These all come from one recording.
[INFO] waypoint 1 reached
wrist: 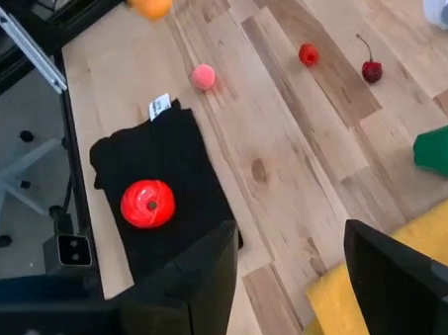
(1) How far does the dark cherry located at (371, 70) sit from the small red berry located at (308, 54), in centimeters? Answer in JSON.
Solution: {"estimate_cm": 7.9}
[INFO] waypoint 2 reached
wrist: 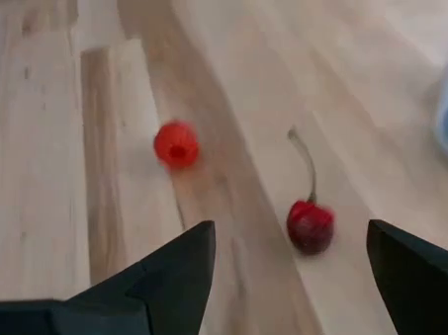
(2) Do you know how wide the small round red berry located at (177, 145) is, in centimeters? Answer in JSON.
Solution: {"estimate_cm": 2.1}
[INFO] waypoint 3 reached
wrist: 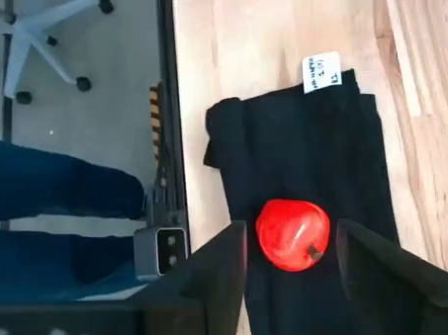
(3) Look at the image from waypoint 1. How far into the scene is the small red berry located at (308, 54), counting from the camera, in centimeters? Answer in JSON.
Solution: {"estimate_cm": 38.4}
